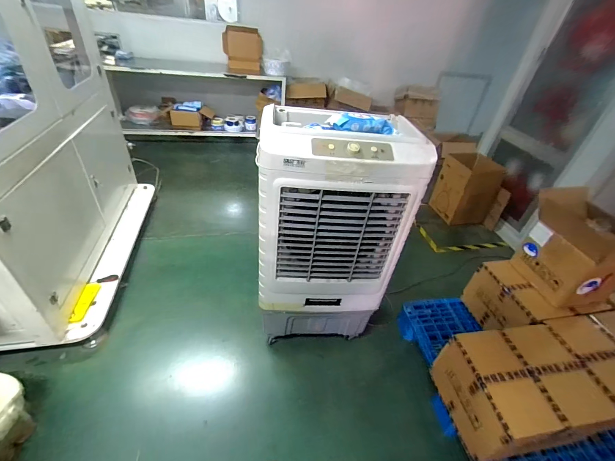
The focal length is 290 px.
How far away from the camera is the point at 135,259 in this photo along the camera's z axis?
1926mm

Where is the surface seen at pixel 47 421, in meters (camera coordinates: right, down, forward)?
(-1.053, 0.774, 1.189)

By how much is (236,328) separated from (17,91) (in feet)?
6.829

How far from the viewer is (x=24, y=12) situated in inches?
47.51

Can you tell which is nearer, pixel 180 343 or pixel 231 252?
pixel 180 343

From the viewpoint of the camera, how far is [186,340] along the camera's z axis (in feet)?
5.097

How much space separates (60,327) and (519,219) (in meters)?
3.052

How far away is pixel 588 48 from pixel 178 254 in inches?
111.98

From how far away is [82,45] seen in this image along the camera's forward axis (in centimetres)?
171.1

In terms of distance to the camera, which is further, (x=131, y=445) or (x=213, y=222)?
(x=213, y=222)

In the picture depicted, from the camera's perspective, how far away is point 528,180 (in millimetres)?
2338

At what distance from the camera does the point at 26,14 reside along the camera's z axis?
121.4 cm

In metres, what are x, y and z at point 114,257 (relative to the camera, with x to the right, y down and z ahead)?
(-1.159, 0.164, 1.767)

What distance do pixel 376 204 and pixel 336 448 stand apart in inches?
44.74

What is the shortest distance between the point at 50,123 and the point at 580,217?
2.428 m

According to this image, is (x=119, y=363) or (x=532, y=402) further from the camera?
(x=119, y=363)

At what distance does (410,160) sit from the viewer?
926 millimetres

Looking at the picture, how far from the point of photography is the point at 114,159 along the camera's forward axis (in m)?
2.021

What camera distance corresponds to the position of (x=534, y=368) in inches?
43.36

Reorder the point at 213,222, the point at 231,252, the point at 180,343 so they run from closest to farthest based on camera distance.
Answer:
the point at 180,343 < the point at 231,252 < the point at 213,222

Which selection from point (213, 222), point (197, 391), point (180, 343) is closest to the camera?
point (197, 391)

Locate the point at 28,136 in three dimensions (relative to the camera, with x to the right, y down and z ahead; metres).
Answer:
(-1.144, -0.385, 1.205)

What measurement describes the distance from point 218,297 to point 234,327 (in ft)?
0.834
